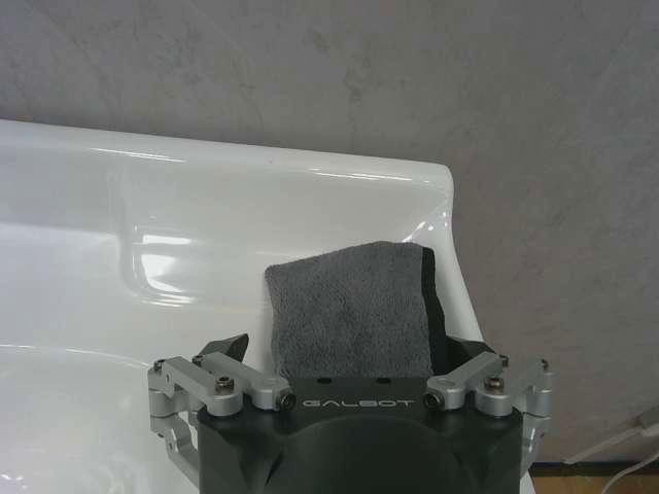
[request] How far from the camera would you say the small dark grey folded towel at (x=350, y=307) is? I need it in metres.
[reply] The small dark grey folded towel at (x=350, y=307) sits about 0.213 metres away.
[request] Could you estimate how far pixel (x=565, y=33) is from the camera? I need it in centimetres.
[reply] That's 22.1 centimetres.
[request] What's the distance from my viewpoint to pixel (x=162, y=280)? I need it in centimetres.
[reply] The camera is 25.2 centimetres from pixel (x=162, y=280).
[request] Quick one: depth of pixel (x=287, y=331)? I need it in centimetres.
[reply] 20.9 centimetres, roughly.
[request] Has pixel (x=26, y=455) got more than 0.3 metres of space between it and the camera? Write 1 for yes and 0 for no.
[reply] 0
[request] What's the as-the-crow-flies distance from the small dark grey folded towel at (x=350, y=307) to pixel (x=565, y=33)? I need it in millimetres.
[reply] Looks like 192 millimetres.
